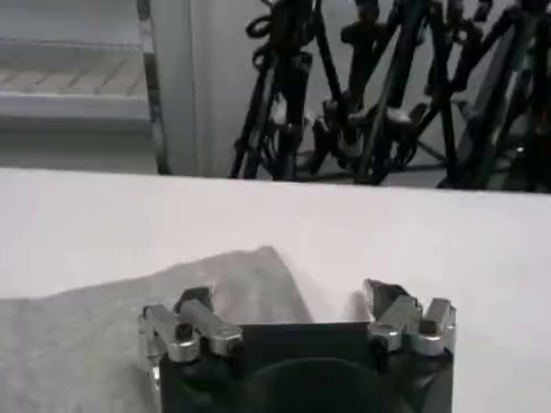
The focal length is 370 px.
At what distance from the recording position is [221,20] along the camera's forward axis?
105.3 centimetres

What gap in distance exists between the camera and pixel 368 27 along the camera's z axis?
0.726 m

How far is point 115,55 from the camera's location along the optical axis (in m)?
0.884

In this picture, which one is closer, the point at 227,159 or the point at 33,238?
the point at 33,238

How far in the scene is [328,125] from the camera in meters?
0.865

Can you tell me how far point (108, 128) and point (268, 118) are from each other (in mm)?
504

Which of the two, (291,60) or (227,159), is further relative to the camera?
(227,159)

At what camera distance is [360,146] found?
0.903 m

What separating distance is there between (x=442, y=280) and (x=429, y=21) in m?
0.736

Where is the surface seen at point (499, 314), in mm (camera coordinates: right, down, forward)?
(136, 66, 219)

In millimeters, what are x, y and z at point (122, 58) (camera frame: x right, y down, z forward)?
(-350, -338, 864)

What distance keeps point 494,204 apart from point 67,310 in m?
0.335

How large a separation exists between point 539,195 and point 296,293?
0.885ft

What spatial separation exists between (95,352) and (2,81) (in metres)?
0.756

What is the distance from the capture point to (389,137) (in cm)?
92.0

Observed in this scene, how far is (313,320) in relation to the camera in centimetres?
20.9

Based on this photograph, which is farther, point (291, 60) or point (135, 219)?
point (291, 60)

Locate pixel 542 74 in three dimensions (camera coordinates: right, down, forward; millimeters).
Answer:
(621, -306, 845)

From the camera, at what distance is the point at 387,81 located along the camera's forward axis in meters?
0.819

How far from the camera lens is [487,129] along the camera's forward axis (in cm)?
85.5

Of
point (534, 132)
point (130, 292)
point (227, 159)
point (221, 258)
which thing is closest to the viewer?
point (130, 292)

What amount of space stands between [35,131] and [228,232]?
987 millimetres

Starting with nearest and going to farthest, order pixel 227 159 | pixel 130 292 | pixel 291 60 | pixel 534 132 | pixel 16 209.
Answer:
pixel 130 292 → pixel 16 209 → pixel 291 60 → pixel 534 132 → pixel 227 159
